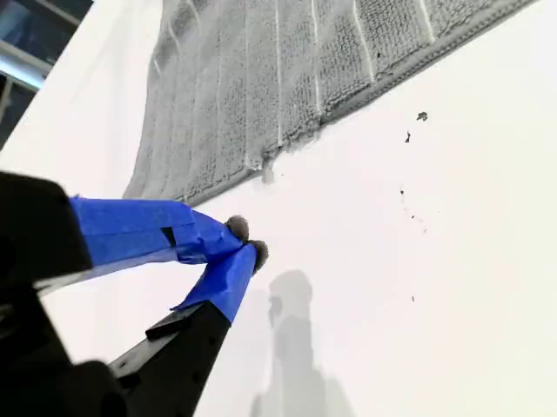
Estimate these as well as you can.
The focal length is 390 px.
Question: Estimate the distance between the camera and the spot at column 375, row 375. Answer in cm. Round it. Digits only.
Answer: 12

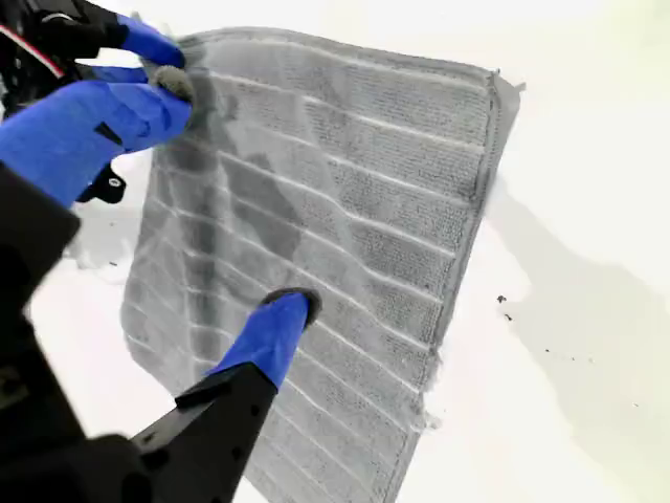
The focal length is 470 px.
Question: Estimate the distance between the camera and the spot at column 111, row 310. Answer in cm. Round it. Digits only.
Answer: 49

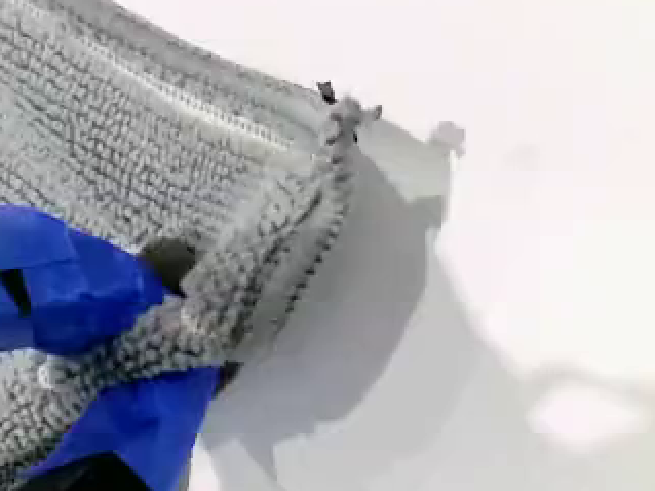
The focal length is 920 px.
Question: Estimate the distance between the camera and the spot at column 538, row 31. Answer in cm. Round it. Digits only.
Answer: 12

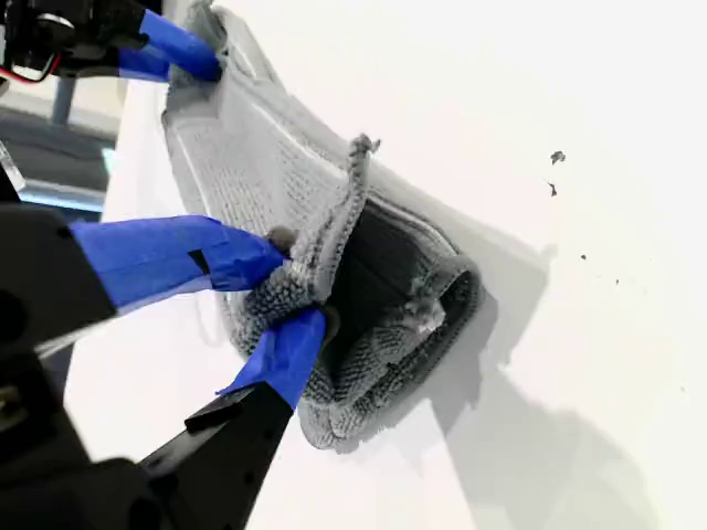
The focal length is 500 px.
Question: Estimate the distance between the camera and the spot at column 515, row 414. Answer in cm. Round it. Digits only.
Answer: 15

